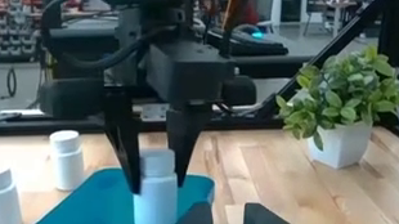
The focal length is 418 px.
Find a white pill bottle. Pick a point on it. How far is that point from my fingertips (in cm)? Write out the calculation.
Where the fingertips would meet: at (229, 221), depth ≈ 11.0 cm
White pill bottle: at (155, 193), depth ≈ 37.1 cm
Ahead = object depth - fingertip depth = 37.1 - 11.0 = 26.1 cm
Right of the fingertips ≈ -4.1 cm
Down from the fingertips ≈ 2.1 cm
Distance = √(ahead² + right² + down²) = √(26.1² + (-4.1)² + 2.1²) = 26.5 cm
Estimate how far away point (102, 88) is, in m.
0.329
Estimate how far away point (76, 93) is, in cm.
31.9
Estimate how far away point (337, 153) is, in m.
0.595
